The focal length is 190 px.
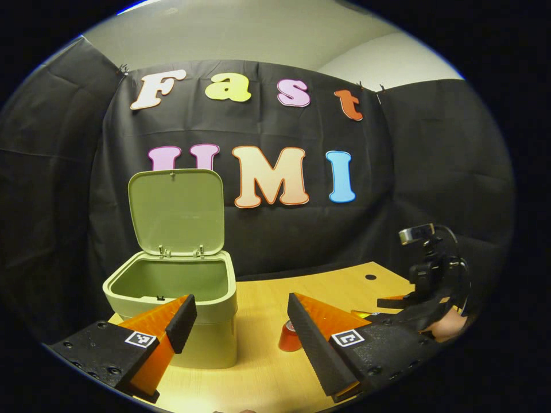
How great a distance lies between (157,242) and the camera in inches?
11.61

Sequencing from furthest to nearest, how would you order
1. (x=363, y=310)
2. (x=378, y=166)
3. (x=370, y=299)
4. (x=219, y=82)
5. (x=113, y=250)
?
1. (x=378, y=166)
2. (x=219, y=82)
3. (x=113, y=250)
4. (x=370, y=299)
5. (x=363, y=310)

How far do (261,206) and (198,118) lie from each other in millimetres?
520

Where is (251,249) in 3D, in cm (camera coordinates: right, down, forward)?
(-9.9, 21.3, 75.9)

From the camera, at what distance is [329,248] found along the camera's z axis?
867 mm

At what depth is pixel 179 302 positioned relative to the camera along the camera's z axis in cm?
10.6

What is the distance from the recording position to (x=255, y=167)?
28.64 inches

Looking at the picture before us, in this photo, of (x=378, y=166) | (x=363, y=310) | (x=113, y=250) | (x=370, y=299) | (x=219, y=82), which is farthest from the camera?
(x=378, y=166)

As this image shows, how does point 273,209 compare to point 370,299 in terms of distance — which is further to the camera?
point 273,209

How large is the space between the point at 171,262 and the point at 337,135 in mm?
903

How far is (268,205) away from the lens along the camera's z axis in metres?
0.755

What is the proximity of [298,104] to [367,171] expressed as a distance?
51.1 cm

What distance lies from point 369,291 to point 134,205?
0.784m

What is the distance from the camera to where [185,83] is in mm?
608

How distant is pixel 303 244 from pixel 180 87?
3.458 feet

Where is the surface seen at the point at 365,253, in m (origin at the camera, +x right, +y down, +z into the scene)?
(0.532, 0.301, 0.929)

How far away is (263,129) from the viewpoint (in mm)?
741

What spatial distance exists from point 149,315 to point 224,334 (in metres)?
0.177

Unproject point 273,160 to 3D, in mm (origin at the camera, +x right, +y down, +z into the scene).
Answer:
(-4, -221, 754)

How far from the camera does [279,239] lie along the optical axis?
0.787m

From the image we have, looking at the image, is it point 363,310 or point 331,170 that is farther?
point 331,170

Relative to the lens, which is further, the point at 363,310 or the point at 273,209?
the point at 273,209

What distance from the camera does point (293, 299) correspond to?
130 millimetres
